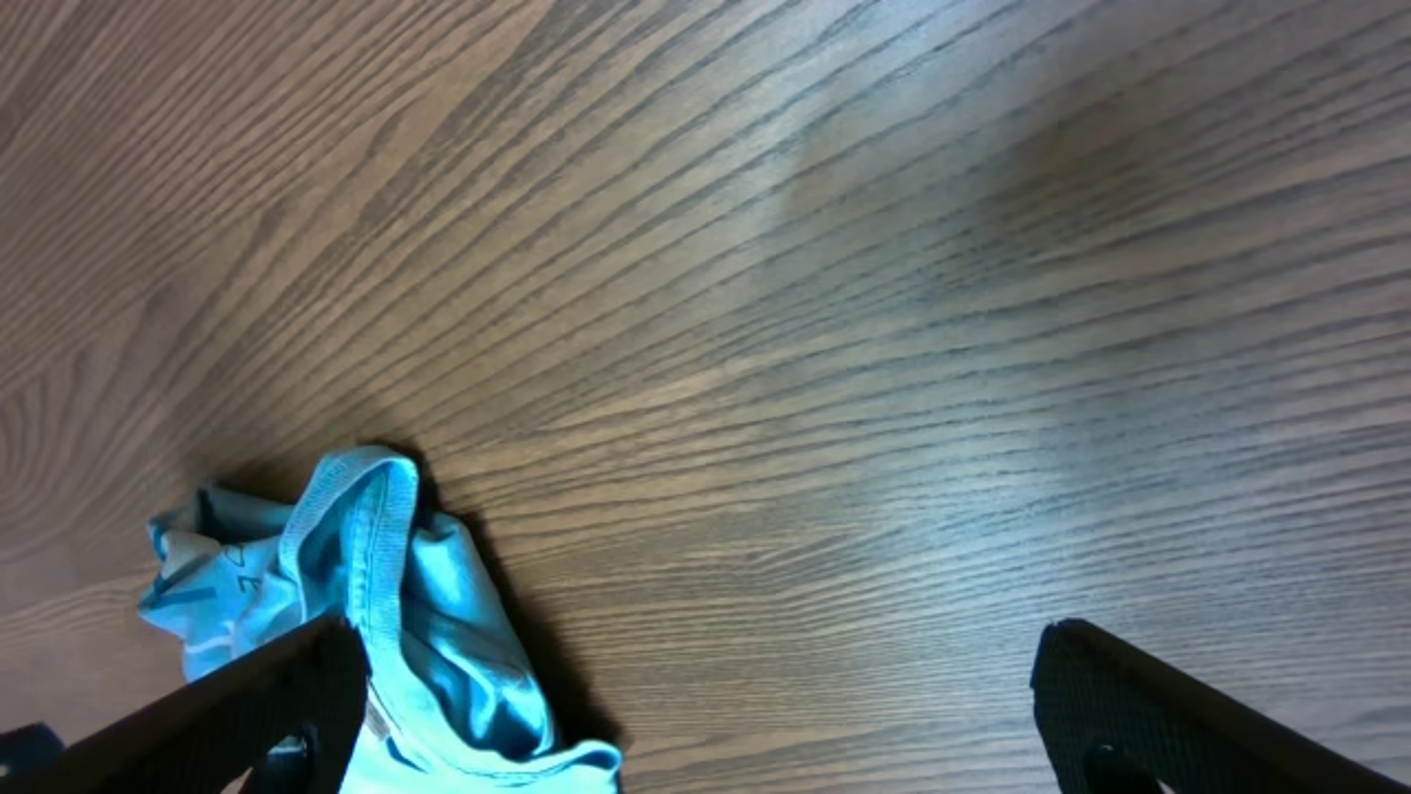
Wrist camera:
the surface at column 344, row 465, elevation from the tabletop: 23 millimetres
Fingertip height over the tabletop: 140 millimetres
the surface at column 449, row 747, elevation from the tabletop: 55 millimetres
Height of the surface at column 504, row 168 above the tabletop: 0 millimetres
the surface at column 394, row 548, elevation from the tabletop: 31 millimetres
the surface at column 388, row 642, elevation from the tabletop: 53 millimetres
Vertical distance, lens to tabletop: 204 millimetres
